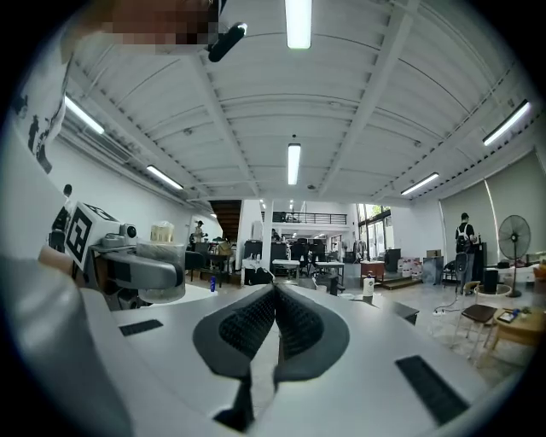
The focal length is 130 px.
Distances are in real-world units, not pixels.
* **line length the point at <246, 232> to the point at <182, 224>:** 2.86 m
* **the point at <312, 246> depth from viewpoint:** 3.94 m
* **the point at <342, 171> distance to camera:** 2.86 m
* **the point at <184, 114> distance from viewpoint:** 1.48 m
